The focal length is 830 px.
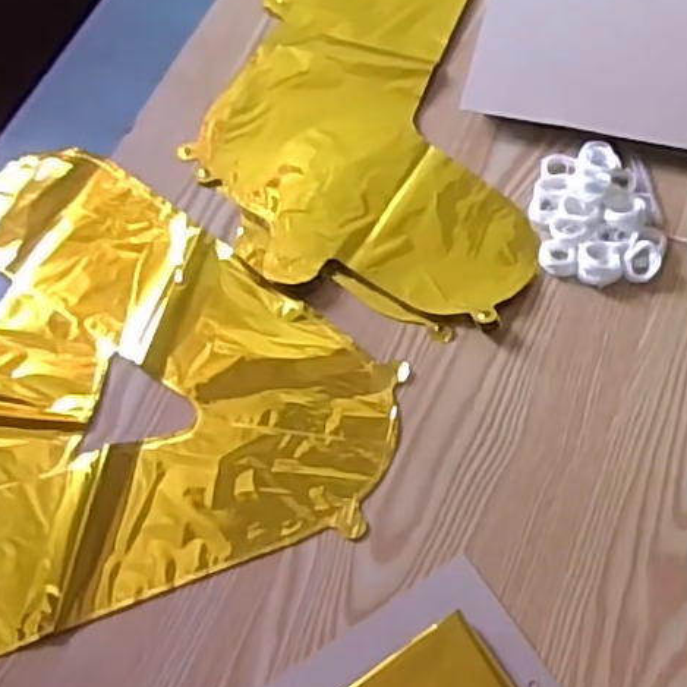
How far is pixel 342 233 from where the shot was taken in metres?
0.59

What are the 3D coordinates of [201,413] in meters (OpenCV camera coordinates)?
(-0.089, 0.046, 0.538)

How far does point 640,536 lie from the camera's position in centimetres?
47.1

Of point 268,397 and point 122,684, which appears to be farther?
point 268,397

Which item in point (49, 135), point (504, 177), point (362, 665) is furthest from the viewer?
point (49, 135)

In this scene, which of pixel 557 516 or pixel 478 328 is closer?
pixel 557 516

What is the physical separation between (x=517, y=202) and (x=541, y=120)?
0.254 feet

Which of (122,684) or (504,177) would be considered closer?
(122,684)

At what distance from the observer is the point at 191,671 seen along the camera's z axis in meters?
0.46

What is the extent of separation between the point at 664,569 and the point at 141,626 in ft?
1.01

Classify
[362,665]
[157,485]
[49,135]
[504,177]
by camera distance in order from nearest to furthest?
[362,665] → [157,485] → [504,177] → [49,135]

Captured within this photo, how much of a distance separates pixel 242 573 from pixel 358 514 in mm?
77

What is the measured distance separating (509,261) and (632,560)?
22.0cm

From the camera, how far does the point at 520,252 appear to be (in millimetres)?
575

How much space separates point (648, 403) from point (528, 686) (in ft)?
0.65

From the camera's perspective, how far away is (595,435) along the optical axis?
508 mm

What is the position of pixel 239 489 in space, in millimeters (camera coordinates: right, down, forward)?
(-63, 90, 508)

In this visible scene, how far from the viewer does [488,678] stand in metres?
0.43

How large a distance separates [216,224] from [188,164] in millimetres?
59

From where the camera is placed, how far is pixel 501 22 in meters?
0.67

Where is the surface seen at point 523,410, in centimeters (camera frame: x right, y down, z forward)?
(11.6, 4.3, 52.1)

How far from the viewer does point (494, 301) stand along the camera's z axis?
55.6 cm

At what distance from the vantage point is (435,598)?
46.4 cm
